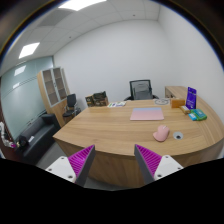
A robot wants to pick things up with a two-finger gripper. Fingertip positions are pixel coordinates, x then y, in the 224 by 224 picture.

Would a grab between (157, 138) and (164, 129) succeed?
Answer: No

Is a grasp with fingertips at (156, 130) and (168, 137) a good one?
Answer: Yes

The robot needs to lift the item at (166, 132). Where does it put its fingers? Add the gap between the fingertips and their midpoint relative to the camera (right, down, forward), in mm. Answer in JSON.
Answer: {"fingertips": [[155, 131], [169, 135]], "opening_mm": 87, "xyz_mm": [278, 121, 415]}

